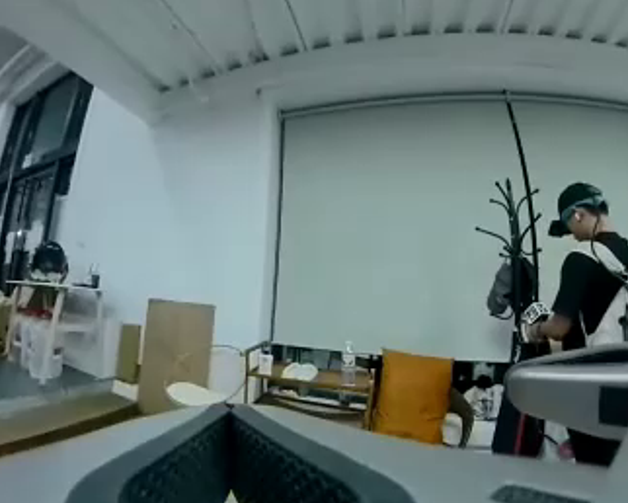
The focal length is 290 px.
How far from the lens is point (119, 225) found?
2.272 metres

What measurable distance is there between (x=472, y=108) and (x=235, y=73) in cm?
185.8

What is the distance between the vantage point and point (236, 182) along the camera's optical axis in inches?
83.00

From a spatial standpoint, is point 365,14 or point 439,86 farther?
point 439,86

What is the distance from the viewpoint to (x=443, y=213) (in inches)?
78.99

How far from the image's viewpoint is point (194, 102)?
2264 millimetres

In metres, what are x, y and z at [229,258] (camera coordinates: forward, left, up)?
(2.015, 0.589, -0.047)

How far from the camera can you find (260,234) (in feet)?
6.579

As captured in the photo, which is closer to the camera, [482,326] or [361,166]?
[482,326]

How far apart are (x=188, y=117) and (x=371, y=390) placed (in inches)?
98.12

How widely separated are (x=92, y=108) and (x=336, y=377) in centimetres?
382.1

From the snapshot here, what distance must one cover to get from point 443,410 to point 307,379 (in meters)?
0.752

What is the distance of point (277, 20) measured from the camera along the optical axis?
1.774 meters

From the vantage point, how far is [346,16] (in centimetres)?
179.6

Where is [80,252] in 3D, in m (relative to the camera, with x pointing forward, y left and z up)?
(2.322, 2.272, 0.009)

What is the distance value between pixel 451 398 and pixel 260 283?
4.371 ft

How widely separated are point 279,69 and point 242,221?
4.047 feet

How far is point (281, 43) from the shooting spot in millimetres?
2007

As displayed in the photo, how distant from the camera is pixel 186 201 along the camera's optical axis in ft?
7.103

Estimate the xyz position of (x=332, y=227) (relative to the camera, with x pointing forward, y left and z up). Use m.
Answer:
(2.130, -0.133, 0.172)
